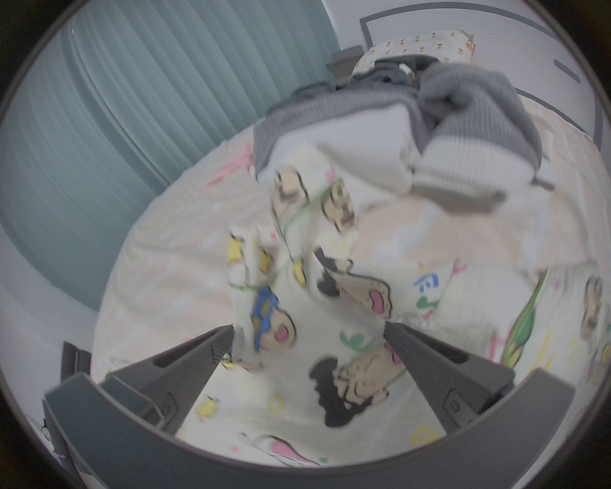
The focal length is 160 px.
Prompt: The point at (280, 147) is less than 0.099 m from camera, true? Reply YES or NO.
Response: NO

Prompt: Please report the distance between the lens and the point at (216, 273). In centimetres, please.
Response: About 14.3 cm.

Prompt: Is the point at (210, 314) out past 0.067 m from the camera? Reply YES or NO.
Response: YES

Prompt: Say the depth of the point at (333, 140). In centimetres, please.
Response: About 11.0 cm.

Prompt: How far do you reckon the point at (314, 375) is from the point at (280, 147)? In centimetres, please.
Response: About 17.6 cm apart.

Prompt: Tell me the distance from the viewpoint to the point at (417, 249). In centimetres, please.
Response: The camera is 8.9 cm from the point at (417, 249).

